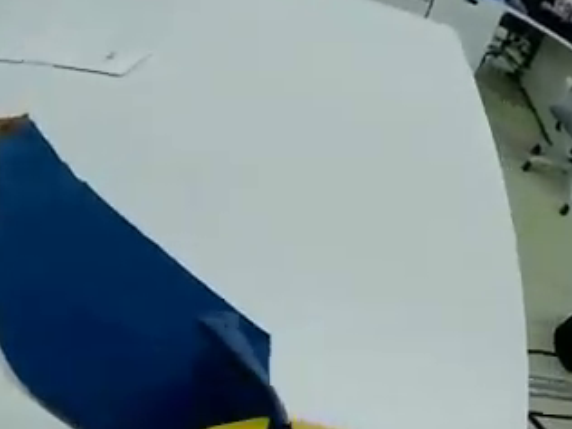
(1) How far from the camera would you say the spot at pixel column 473, row 51 is? (in m)
Solution: 1.88 meters
(2) Need depth of the spot at pixel column 534, row 100 from the camera. (in m)
Solution: 2.47 meters
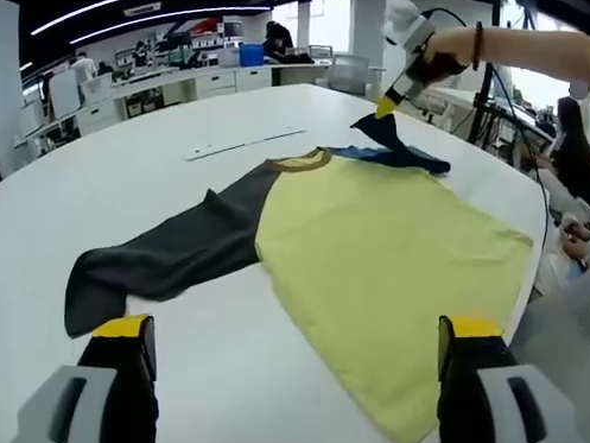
(3) How far from the camera would you say the spot at pixel column 157, row 251 is? (in m)
Solution: 0.27 meters
(4) Need depth of the spot at pixel column 258, row 30 from the camera. (in m)
Solution: 5.19 meters
